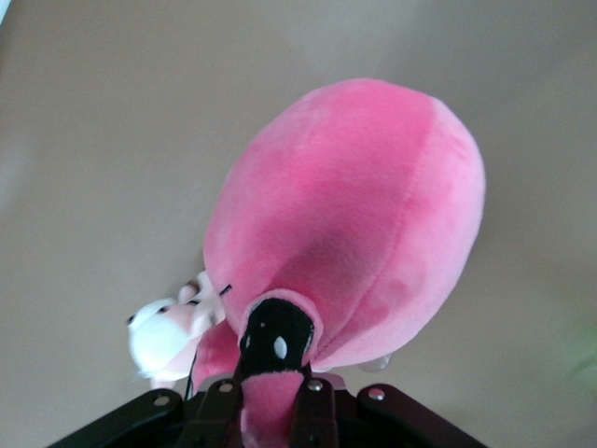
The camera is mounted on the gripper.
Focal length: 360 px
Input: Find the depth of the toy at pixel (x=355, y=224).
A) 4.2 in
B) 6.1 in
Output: B
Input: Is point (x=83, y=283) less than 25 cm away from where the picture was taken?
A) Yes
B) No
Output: B
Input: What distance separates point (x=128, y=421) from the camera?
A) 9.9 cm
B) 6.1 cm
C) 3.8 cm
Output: A
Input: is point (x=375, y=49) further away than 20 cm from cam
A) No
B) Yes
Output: B
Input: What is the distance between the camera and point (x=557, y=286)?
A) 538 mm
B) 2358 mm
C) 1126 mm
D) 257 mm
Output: A
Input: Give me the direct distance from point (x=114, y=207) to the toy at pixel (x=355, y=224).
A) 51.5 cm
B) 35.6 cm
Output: A
